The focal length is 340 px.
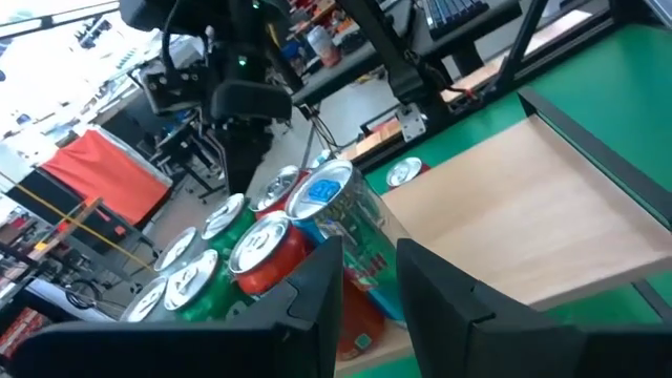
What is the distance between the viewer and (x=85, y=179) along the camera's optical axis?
427.8 centimetres

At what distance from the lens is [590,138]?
0.241 metres

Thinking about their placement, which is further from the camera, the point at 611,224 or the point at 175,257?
the point at 175,257

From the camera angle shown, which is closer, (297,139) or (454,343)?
(454,343)

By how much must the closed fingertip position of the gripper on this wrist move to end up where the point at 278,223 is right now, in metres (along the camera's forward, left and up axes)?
(0.129, 0.052, -0.003)

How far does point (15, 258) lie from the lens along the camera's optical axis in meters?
2.648

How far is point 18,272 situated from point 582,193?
3.659 m

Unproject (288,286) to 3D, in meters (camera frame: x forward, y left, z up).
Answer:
(0.071, 0.011, -0.020)

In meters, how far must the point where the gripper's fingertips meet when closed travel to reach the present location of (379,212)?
0.107

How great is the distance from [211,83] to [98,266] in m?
4.289

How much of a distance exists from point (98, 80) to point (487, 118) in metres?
5.209

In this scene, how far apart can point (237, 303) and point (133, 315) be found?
0.323ft

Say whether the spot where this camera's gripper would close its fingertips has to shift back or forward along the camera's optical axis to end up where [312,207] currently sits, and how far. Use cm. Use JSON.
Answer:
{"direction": "forward", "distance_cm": 8.8}

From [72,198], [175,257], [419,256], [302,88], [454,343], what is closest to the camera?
[454,343]

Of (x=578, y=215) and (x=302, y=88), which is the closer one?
(x=578, y=215)

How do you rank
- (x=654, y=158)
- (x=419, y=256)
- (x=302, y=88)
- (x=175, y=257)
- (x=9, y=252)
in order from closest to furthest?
1. (x=419, y=256)
2. (x=175, y=257)
3. (x=654, y=158)
4. (x=302, y=88)
5. (x=9, y=252)

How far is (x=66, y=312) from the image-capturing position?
9.094 ft

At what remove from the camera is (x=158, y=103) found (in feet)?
0.973

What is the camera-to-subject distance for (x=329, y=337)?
71 mm

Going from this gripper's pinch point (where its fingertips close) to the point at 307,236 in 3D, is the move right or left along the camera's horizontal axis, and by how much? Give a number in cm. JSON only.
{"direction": "left", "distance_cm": 3.1}

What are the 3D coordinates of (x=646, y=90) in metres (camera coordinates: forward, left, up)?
(0.474, -0.433, 0.143)

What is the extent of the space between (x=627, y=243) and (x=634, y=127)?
33.5cm

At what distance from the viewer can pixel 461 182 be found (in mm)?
342

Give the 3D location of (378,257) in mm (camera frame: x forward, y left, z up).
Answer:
(214, -25, -41)

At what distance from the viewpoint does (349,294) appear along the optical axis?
24.1cm

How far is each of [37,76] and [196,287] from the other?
5428 millimetres

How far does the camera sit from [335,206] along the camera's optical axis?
19.3 centimetres
